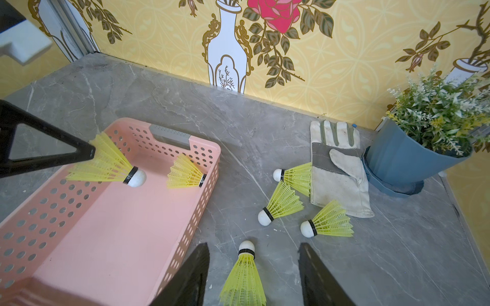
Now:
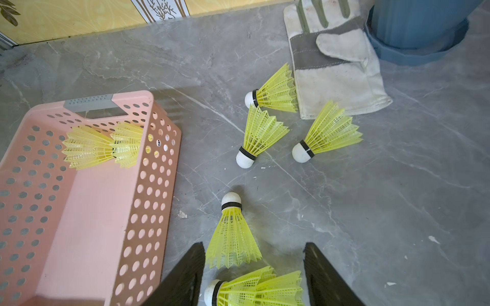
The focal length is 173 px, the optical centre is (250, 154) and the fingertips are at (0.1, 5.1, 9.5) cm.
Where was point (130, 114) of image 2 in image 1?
[191, 151]
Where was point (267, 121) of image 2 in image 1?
[292, 198]
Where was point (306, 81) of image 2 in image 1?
[318, 177]
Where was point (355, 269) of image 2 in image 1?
out of view
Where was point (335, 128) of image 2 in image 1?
[337, 221]
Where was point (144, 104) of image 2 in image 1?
[209, 151]
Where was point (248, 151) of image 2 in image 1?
[270, 213]
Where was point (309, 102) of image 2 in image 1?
[319, 193]
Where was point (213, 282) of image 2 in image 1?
out of view
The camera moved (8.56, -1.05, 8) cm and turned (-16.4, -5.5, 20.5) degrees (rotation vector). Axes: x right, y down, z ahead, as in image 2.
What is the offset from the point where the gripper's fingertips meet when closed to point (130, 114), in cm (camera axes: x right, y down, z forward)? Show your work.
Match in image 1: (191, 151)
Lens distortion: small
Without the rotation = (191, 151) rotated by (16.4, 5.5, -20.5) degrees = (201, 120)
Disparity in x = 201 - 130 = 71 px
Pixels from centre = 201 - 250 = -49 px
Depth = (focal length * move right - pixels from centre * move ahead) / disparity = (173 * 8.56 - (-49) * 8) / 71 = (1480.88 - (-392)) / 71 = 1872.88 / 71 = 26.4 cm
Right of the camera ~ -18.5 cm
Down from the camera ~ -5.7 cm
From the fingertips = (right, down, depth) - fingertips = (-18.5, -5.7, 26.4) - (0.1, 5.1, 9.5) = (-18.6, -10.8, 16.9) cm
Would closing now pinch that exact spot? no
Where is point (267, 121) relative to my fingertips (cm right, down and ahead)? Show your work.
Match in image 1: (292, 198)
Lens distortion: small
Without the rotation = (292, 198) rotated by (16.4, 5.5, -20.5) degrees = (313, 129)
Disparity in x = 313 - 267 = 46 px
Pixels from centre = 313 - 250 = 63 px
Depth = (focal length * move right - pixels from centre * move ahead) / disparity = (173 * 8.56 - 63 * 8) / 46 = (1480.88 - 504) / 46 = 976.88 / 46 = 21.2 cm
Right of the camera ~ 2.1 cm
Down from the camera ~ -3.7 cm
From the fingertips = (right, down, depth) - fingertips = (2.1, -3.7, 21.2) - (0.1, 5.1, 9.5) = (2.0, -8.8, 11.7) cm
Would closing now pinch that exact spot? no
